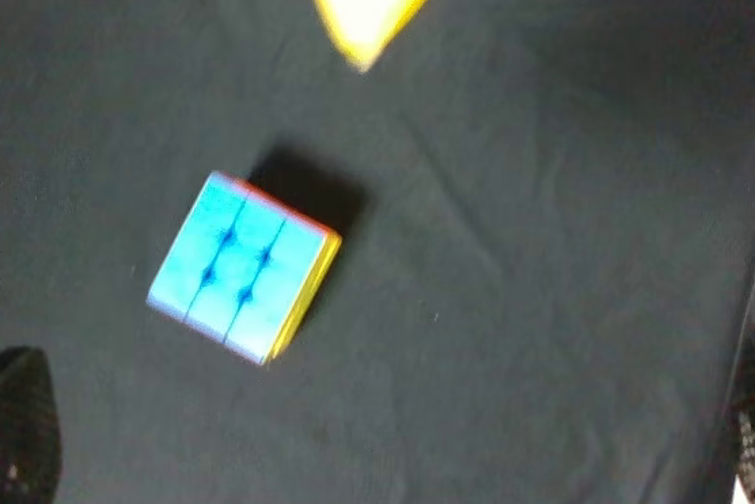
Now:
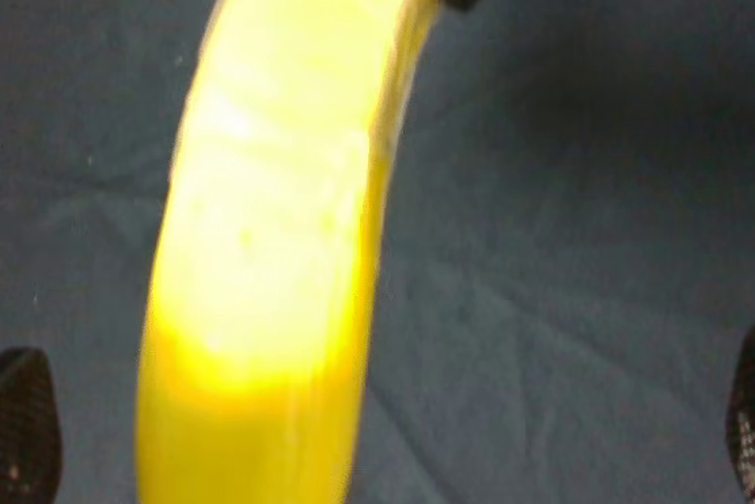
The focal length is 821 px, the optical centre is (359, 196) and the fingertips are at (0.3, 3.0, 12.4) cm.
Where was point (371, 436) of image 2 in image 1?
[403, 162]
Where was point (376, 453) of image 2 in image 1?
[406, 178]
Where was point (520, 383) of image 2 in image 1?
[536, 127]
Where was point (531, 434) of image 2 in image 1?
[542, 168]
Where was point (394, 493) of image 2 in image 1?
[418, 211]
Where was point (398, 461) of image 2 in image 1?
[424, 185]
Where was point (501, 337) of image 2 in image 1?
[524, 85]
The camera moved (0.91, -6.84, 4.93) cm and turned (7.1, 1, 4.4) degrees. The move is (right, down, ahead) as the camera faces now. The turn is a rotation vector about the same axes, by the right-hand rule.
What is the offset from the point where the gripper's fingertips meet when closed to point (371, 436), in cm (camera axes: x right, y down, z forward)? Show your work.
In image 1: (403, 162)
Lens distortion: small
Corrected for the turn = (403, 162) rotated by (-7.1, -1, -4.4) degrees = (390, 261)
Shift in y = 261 - 436 = -175 px
Pixels from centre = 261 - 196 = 65 px
Depth = (focal length * move down - pixels from centre * move ahead) / shift = (821 * (-6.84) - 65 * 4.93) / (-175) = (-5615.64 - 320.45) / (-175) = -5936.09 / (-175) = 33.9 cm
Right of the camera = (x - centre x) * depth / focal length = (371 - 359) * 33.9 / 821 = 0.5 cm
Down from the camera = (y - centre y) * depth / focal length = (436 - 196) * 33.9 / 821 = 9.9 cm
From the fingertips = (right, down, depth) - fingertips = (0.5, 9.9, 33.9) - (0.3, 3.0, 12.4) = (0.2, 6.9, 21.5) cm
Would closing now pinch that exact spot? no
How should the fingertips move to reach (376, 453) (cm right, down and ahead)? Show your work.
In image 1: (406, 178)
Lens distortion: small
Corrected for the turn = (406, 178) rotated by (-7.1, -1, -4.4) degrees = (394, 277)
Shift in y = 277 - 453 = -176 px
Pixels from centre = 277 - 196 = 81 px
Depth = (focal length * move down - pixels from centre * move ahead) / shift = (821 * (-6.84) - 81 * 4.93) / (-176) = (-5615.64 - 399.33) / (-176) = -6014.97 / (-176) = 34.2 cm
Right of the camera = (x - centre x) * depth / focal length = (376 - 359) * 34.2 / 821 = 0.7 cm
Down from the camera = (y - centre y) * depth / focal length = (453 - 196) * 34.2 / 821 = 10.7 cm
From the fingertips = (right, down, depth) - fingertips = (0.7, 10.7, 34.2) - (0.3, 3.0, 12.4) = (0.4, 7.7, 21.8) cm
Would closing now pinch that exact spot? no
